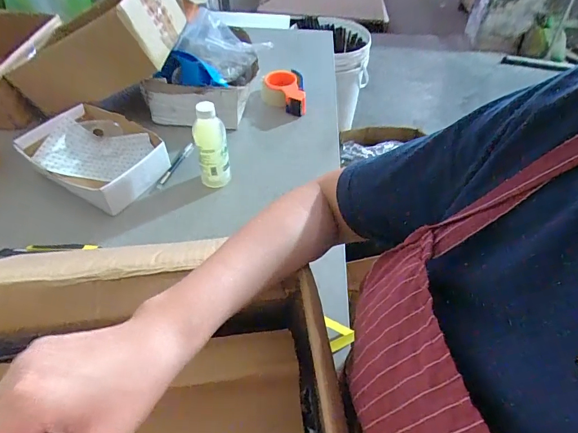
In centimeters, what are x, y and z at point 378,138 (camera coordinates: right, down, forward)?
(33.7, -29.2, 139.5)

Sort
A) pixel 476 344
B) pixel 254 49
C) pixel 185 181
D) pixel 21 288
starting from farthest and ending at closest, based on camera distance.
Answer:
pixel 254 49
pixel 185 181
pixel 21 288
pixel 476 344

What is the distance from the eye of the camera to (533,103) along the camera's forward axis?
239 millimetres

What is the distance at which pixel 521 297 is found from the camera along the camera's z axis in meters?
0.20

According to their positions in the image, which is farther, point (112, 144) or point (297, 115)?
point (297, 115)

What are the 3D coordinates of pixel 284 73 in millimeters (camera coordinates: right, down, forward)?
(-10, -348, 907)

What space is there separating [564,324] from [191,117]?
791 millimetres

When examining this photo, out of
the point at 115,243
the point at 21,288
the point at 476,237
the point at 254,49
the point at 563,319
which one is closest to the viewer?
the point at 563,319

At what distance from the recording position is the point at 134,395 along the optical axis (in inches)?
8.59

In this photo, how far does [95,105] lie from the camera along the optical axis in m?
0.78

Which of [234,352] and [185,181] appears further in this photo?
[185,181]

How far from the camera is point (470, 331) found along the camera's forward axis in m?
0.21

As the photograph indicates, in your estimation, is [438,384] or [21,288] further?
[21,288]

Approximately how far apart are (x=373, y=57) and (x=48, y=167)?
2.01 metres

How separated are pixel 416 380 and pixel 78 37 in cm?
81.1

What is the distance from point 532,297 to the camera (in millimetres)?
199

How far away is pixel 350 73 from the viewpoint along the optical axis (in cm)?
130.5

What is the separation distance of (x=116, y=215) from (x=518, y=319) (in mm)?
654

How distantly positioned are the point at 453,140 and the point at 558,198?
0.10 m

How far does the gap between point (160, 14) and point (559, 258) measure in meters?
0.85

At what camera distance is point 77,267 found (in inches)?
14.61

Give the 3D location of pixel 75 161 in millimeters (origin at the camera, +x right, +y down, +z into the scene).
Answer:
(-436, -113, 759)

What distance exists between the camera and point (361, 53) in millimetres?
1264
